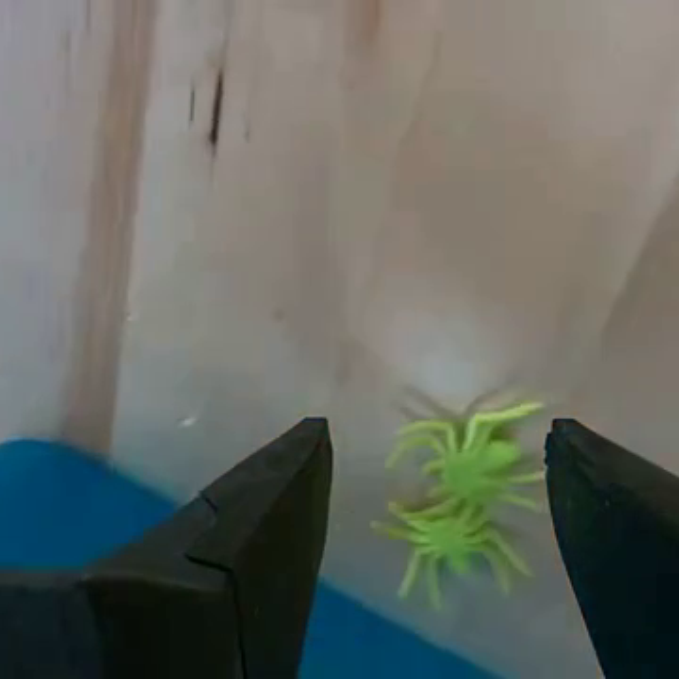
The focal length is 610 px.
> the lime green spider at pixel (474,449) less than 3 cm from the end effector fingertips
(1) Yes (2) No
1
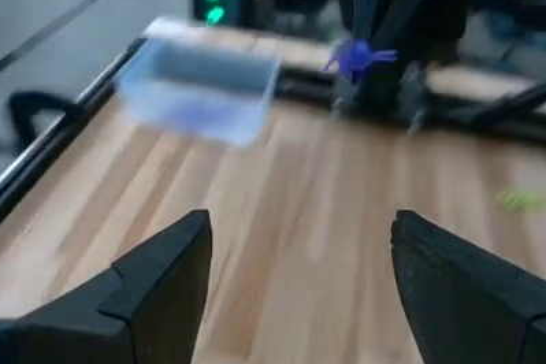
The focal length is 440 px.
> the purple decoration at pixel (355,56) less than 26 cm from the end effector fingertips
(1) Yes (2) No
1
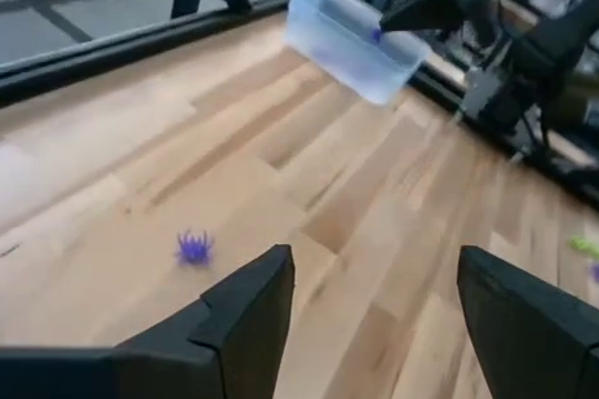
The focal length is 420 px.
> the purple spider at pixel (194,244) less than 29 cm from the end effector fingertips
(1) No (2) Yes
2
